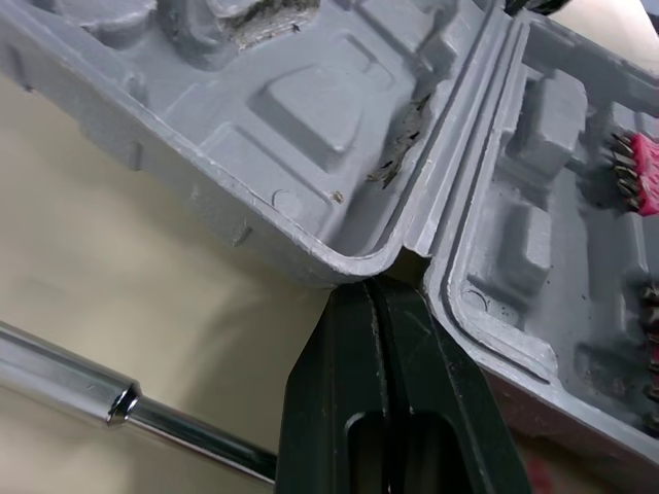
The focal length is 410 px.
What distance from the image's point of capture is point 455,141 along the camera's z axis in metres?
0.112

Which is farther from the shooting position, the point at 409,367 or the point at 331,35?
the point at 331,35

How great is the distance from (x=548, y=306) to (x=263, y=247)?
0.284ft

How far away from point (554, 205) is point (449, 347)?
104 mm

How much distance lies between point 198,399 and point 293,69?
0.295 feet

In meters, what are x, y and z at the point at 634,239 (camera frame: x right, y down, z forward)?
(0.097, -0.002, 0.129)

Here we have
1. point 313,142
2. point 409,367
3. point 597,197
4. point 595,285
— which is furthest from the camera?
point 597,197

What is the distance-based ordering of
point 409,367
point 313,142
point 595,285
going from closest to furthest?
1. point 409,367
2. point 313,142
3. point 595,285

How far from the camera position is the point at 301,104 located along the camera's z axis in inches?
4.10

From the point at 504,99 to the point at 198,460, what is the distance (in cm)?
13.7

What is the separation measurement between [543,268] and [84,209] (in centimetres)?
11.6

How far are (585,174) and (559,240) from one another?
4.6 centimetres

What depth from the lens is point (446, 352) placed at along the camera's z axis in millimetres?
66

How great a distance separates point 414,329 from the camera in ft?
0.224

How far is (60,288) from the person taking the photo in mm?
81

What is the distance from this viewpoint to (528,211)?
12.5 centimetres

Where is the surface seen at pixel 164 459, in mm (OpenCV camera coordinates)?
(-30, 37, 70)

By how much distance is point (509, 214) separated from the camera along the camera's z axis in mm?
128

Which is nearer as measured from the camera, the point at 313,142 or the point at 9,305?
the point at 9,305

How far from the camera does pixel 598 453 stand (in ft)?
0.273

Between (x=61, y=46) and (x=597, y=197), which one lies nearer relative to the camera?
(x=61, y=46)

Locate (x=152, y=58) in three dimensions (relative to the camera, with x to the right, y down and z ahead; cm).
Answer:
(-4.1, -4.3, 9.3)

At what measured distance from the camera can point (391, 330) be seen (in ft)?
0.220
